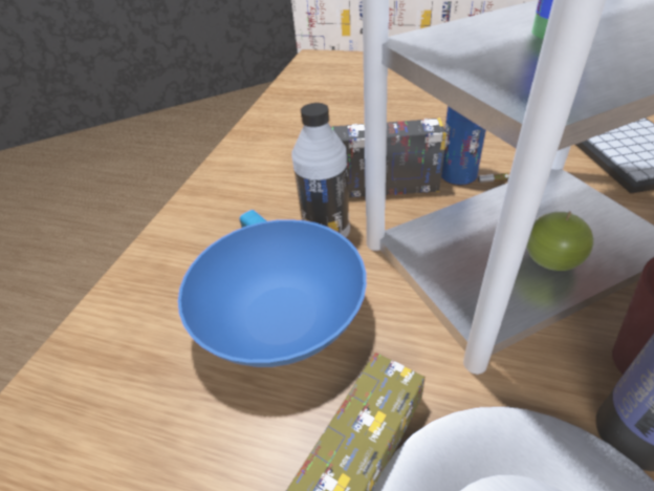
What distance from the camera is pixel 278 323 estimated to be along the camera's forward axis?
0.465m

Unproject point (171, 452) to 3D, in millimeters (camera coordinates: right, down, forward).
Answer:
(-134, 178, 379)

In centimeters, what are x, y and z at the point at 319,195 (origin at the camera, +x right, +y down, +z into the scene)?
(-0.9, -5.6, 50.0)

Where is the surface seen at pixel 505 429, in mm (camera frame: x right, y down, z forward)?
(146, 150, 359)

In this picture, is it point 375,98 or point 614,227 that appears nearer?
point 375,98

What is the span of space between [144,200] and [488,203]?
1.840 m

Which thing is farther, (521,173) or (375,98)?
(375,98)

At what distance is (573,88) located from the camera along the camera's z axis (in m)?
0.224

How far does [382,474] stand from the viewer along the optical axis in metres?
0.339

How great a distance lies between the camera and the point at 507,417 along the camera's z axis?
1.196ft

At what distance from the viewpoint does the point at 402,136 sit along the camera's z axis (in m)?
0.555

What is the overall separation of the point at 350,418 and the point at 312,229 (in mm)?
216

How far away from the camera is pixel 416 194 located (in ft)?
2.014

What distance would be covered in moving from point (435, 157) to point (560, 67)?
36.2cm

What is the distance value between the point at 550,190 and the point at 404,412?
14.92 inches

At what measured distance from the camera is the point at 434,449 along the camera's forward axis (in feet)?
1.155

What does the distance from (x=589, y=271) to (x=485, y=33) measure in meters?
0.270

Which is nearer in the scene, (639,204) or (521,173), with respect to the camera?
(521,173)

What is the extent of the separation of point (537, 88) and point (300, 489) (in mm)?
299

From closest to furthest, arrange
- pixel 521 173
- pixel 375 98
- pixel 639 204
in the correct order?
pixel 521 173 → pixel 375 98 → pixel 639 204

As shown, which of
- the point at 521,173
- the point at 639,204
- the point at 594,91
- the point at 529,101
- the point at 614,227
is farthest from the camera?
the point at 639,204

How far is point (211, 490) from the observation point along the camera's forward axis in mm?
355

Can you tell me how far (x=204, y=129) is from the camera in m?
2.522
